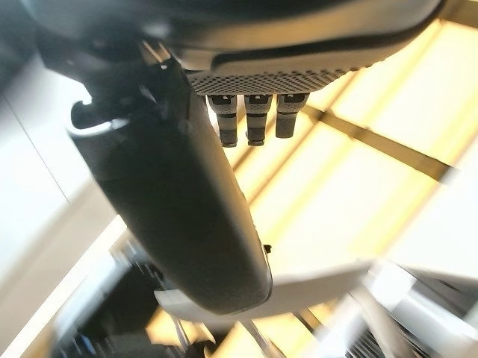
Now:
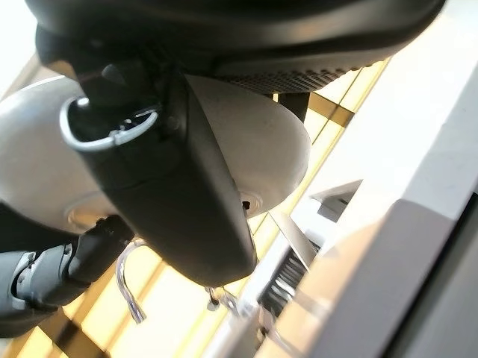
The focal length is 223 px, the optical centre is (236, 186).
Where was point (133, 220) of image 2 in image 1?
on the gripper
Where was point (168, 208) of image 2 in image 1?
on the gripper
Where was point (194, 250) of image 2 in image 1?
on the gripper
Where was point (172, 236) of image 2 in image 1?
on the gripper
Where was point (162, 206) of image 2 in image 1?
on the gripper
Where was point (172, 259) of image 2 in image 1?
on the gripper
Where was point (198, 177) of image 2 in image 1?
on the gripper
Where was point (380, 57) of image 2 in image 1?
on the gripper
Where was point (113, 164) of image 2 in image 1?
on the gripper
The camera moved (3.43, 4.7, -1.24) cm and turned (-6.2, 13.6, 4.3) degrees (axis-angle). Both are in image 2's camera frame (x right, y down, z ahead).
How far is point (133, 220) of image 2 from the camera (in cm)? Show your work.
In image 1: it moves with the camera, so can't triangulate
Depth ≈ 8.0 cm
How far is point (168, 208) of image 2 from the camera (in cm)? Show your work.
In image 1: it moves with the camera, so can't triangulate
Depth ≈ 7.4 cm
